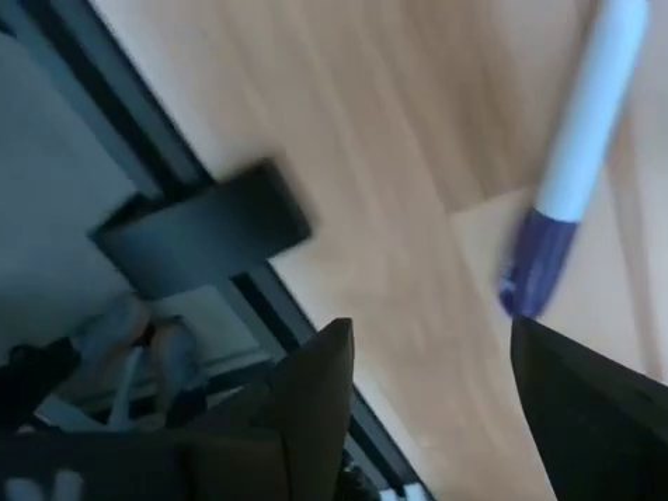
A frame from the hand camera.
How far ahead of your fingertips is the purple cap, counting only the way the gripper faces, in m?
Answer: roughly 0.018 m
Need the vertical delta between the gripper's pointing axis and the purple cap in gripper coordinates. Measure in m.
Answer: 0.011 m up
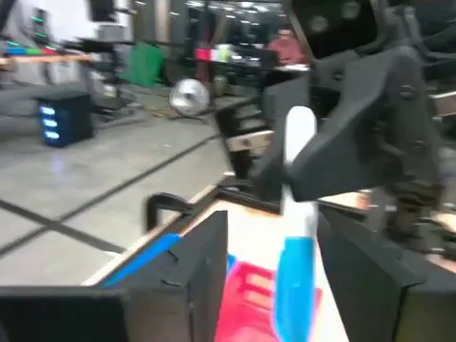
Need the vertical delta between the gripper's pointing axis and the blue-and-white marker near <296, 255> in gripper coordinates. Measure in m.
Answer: 0.009 m down
